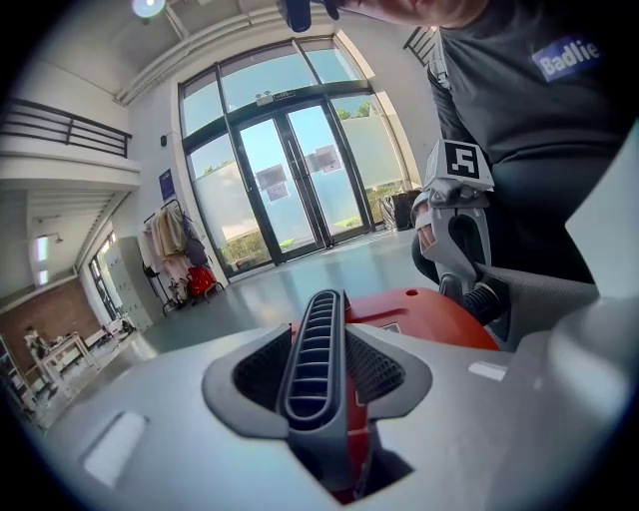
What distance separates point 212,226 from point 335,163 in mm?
2111

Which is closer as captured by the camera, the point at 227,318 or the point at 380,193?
the point at 227,318

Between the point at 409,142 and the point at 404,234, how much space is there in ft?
4.72

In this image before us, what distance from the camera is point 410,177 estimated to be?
2037 millimetres

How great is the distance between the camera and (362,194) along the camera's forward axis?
6.963 ft

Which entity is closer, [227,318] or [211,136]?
[227,318]

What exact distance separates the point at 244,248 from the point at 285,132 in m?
1.85

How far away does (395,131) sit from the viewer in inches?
73.04

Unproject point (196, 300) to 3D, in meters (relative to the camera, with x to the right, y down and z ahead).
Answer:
(-1.680, 0.655, 1.696)

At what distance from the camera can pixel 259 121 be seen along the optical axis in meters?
1.75

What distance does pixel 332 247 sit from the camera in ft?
7.16

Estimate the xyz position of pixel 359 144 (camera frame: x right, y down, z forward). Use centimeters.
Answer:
(63.0, -166.6, 196.4)

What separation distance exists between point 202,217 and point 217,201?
34.9cm

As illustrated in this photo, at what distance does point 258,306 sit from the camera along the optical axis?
113.6cm

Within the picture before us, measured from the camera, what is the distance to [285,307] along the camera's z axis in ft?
3.30

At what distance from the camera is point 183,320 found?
127.0 cm

